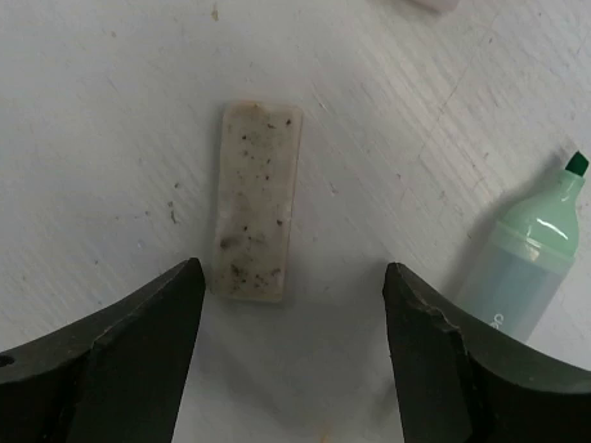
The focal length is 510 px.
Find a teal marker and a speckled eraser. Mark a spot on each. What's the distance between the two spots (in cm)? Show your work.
Teal marker: at (532, 263), depth ≈ 13.4 cm
Speckled eraser: at (255, 198), depth ≈ 13.5 cm
Offset in the image plane ≈ 7.6 cm
Depth offset = 13.5 − 13.4 = 0.1 cm
Distance = √(offset in the image plane² + depth offset²) = √(7.6² + 0.1²) = 7.6 cm
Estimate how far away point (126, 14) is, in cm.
13.6
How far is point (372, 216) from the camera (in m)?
0.15
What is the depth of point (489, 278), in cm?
13.8
